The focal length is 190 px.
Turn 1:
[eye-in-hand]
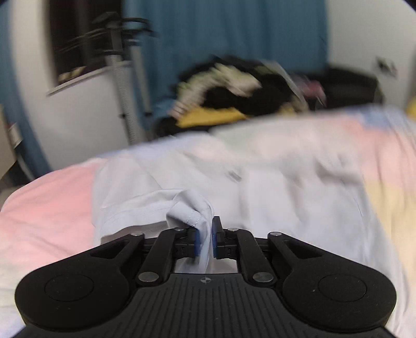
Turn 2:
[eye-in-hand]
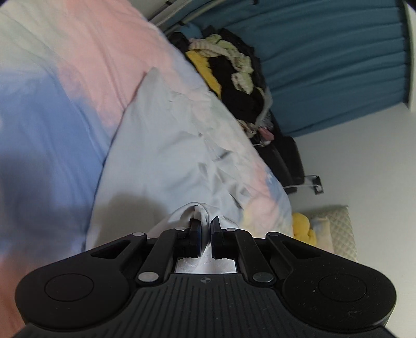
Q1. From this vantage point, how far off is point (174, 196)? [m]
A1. about 0.316 m

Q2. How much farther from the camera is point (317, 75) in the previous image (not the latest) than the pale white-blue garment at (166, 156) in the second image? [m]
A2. 1.039 m

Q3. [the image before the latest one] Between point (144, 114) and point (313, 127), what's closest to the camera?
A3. point (313, 127)

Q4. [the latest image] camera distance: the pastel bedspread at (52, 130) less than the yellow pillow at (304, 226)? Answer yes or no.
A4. yes

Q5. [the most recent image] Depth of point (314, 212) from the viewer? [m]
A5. about 1.505 m

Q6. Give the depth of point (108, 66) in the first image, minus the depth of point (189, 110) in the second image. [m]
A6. 0.659 m

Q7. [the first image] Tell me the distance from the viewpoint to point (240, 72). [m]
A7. about 1.017 m

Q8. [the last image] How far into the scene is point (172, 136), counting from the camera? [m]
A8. about 0.350 m

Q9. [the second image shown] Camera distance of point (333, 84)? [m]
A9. about 1.386 m

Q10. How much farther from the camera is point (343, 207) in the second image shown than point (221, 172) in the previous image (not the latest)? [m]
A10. 0.964 m

